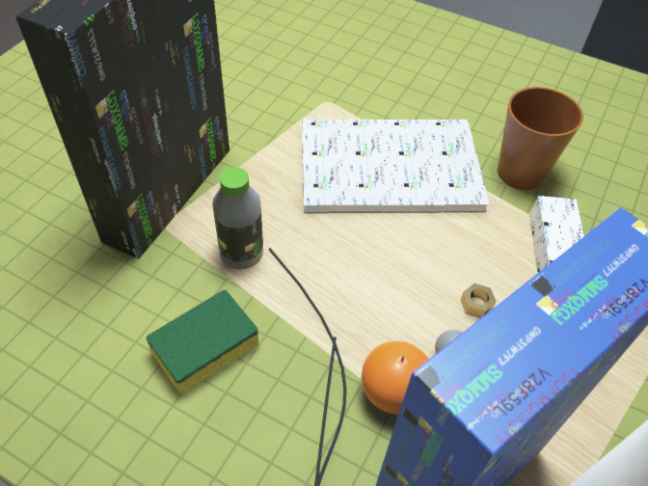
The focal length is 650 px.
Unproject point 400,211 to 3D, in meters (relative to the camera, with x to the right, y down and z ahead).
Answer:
(0.095, -0.039, 0.812)

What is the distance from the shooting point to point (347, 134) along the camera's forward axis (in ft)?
2.86

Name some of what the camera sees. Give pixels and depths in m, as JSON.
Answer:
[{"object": "bottle", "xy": [238, 220], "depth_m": 0.680}, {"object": "box", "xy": [132, 105], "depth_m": 0.627}, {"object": "sponge", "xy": [202, 340], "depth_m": 0.654}, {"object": "cup", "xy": [532, 147], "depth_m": 0.774}]

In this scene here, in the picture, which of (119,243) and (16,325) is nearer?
(16,325)

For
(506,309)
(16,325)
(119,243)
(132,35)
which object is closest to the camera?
(506,309)

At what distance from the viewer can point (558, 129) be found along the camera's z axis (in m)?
0.82

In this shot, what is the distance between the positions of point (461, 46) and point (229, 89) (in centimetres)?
37.6

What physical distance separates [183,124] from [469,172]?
1.196 feet

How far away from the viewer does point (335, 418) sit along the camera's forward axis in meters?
0.64

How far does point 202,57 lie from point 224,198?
167 mm

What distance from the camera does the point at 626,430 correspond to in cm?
64.9

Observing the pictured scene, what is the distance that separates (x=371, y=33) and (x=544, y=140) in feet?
1.31

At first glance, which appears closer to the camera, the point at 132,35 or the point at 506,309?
the point at 506,309

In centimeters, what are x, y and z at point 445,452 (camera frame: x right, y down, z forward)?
(6.5, 11.3, 35.0)

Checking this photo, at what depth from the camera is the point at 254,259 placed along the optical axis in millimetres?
745

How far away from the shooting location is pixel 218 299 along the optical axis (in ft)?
2.25

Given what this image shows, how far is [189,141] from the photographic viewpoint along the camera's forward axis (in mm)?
757

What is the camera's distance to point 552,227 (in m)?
0.76
